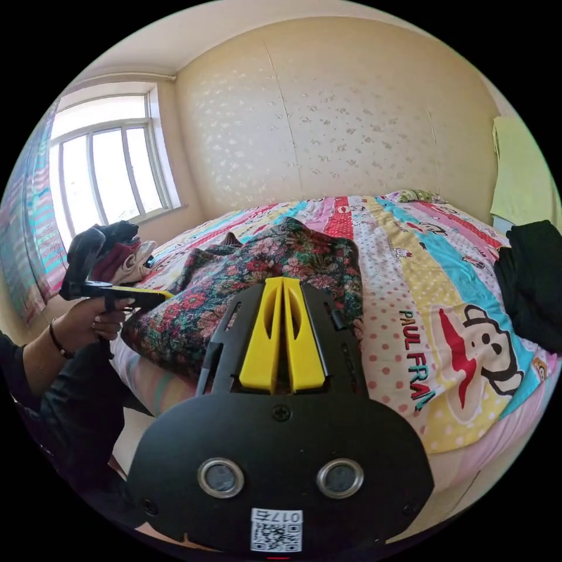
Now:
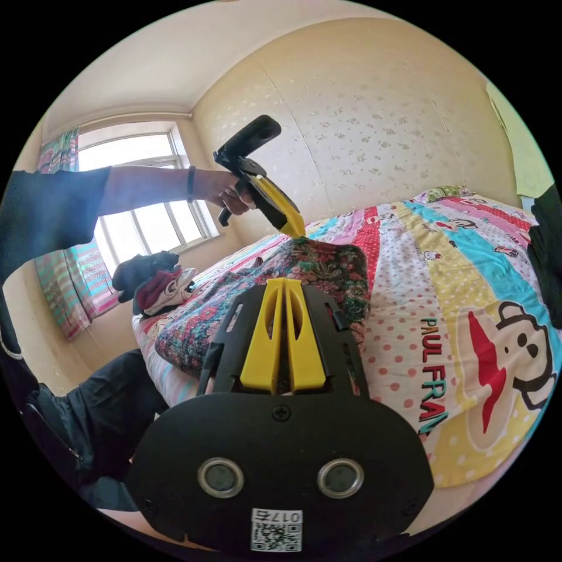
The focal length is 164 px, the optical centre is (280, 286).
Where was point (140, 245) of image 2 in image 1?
[97, 214]
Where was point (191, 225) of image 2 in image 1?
[153, 194]
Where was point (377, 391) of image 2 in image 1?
[370, 376]
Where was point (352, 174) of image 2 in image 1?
[329, 162]
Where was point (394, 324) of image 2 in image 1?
[377, 314]
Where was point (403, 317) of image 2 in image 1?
[383, 307]
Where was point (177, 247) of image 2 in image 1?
[136, 217]
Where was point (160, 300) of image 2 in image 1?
[117, 276]
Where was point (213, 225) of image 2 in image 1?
[176, 196]
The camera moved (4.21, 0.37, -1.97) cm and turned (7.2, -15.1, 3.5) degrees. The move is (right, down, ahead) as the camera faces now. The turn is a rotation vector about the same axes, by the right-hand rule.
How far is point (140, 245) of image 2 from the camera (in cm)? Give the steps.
Match in image 1: (97, 214)
Lens distortion: too large to triangulate
Estimated depth: about 146.0 cm
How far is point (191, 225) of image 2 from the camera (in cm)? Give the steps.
Match in image 1: (153, 194)
Lens distortion: too large to triangulate
Estimated depth: about 206.4 cm
